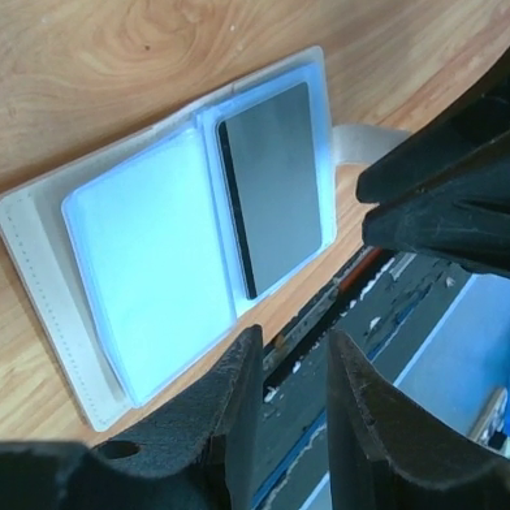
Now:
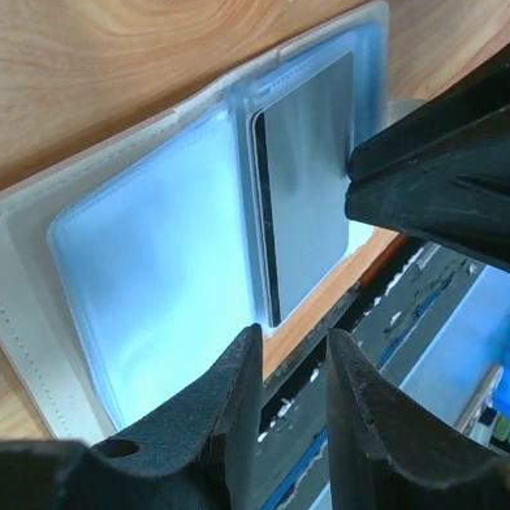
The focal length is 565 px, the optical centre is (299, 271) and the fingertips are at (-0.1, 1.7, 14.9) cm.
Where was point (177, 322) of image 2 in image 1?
[164, 292]
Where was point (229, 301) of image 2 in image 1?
[206, 274]
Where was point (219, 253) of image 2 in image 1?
[196, 238]
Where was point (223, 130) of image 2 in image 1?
[192, 141]
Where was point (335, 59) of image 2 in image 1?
[283, 89]
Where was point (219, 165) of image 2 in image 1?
[192, 168]
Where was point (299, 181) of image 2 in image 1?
[262, 181]
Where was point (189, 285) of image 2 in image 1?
[174, 257]
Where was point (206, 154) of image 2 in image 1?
[180, 158]
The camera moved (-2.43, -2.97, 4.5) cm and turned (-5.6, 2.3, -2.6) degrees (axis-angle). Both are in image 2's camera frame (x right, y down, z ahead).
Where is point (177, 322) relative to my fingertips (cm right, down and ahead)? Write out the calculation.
Match in image 1: (164, 292)
Lens distortion: small
With the camera's turn undone = (164, 292) rotated by (5.6, -2.3, 2.6) degrees = (140, 230)
Parallax in y = 230 - 322 = -92 px
Pixels from centre = 230 - 271 = -41 px
Depth = (focal length * move down - pixels from centre * move ahead) / parallax = (565 * (-2.97) - (-41) * 4.5) / (-92) = (-1678.05 - (-184.5)) / (-92) = -1493.55 / (-92) = 16.2 cm
Right of the camera = (x - centre x) * depth / focal length = (177 - 299) * 16.2 / 565 = -3.5 cm
Down from the camera = (y - centre y) * depth / focal length = (322 - 271) * 16.2 / 565 = 1.5 cm
Offset = (right, down, depth) - fingertips = (-3.5, 1.5, 16.2) - (-0.1, 1.7, 14.9) = (-3.4, -0.2, 1.3) cm
Would the fingertips close on that exact spot? maybe
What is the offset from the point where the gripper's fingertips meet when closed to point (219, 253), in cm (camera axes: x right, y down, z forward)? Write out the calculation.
Match in image 1: (196, 238)
Lens distortion: small
With the camera's turn undone = (196, 238) rotated by (5.6, -2.3, 2.6) degrees = (174, 176)
Parallax in y = 176 - 253 = -77 px
Pixels from centre = 176 - 271 = -95 px
Depth = (focal length * move down - pixels from centre * move ahead) / parallax = (565 * (-2.97) - (-95) * 4.5) / (-77) = (-1678.05 - (-427.5)) / (-77) = -1250.55 / (-77) = 16.2 cm
Right of the camera = (x - centre x) * depth / focal length = (219 - 299) * 16.2 / 565 = -2.3 cm
Down from the camera = (y - centre y) * depth / focal length = (253 - 271) * 16.2 / 565 = -0.5 cm
Offset = (right, down, depth) - fingertips = (-2.3, -0.5, 16.2) - (-0.1, 1.7, 14.9) = (-2.2, -2.2, 1.3) cm
Would the fingertips close on that exact spot? no
